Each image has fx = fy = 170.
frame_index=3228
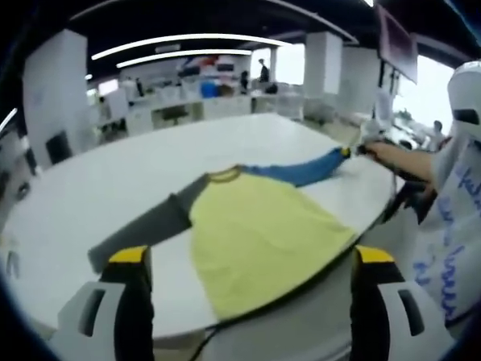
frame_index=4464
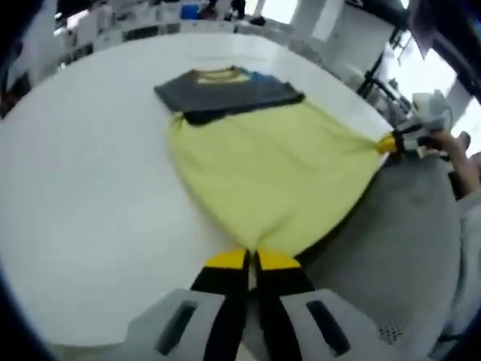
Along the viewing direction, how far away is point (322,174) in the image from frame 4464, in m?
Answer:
0.24 meters.
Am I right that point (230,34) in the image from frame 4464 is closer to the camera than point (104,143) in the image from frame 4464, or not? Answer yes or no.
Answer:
No.
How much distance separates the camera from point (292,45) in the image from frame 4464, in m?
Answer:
2.51 meters.
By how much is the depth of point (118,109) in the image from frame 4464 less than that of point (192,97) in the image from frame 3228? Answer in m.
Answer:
2.08 meters.
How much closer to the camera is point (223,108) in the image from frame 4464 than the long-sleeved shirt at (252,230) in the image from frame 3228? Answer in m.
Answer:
0.11 meters.
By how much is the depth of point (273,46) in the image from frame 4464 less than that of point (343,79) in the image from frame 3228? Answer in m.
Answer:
3.07 meters.
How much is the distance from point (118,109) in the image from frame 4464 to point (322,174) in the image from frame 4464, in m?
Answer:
0.38 meters.
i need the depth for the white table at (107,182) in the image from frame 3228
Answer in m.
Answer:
0.56 meters.
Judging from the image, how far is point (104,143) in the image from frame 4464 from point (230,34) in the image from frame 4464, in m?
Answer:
1.13 meters.
